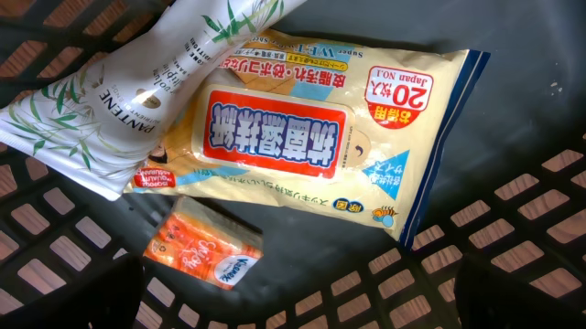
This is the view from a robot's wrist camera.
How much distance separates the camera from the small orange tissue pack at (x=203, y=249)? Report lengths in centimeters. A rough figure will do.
It's roughly 21 centimeters from the lens.
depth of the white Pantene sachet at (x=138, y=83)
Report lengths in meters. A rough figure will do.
I'd estimate 0.14 meters.
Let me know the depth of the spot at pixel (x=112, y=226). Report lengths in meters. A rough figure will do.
I'd estimate 0.23 meters.
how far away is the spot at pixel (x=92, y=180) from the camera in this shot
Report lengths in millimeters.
Roughly 178 millimeters.
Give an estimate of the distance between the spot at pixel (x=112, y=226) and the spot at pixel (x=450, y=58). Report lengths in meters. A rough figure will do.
0.26 meters
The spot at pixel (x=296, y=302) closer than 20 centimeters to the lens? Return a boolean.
False
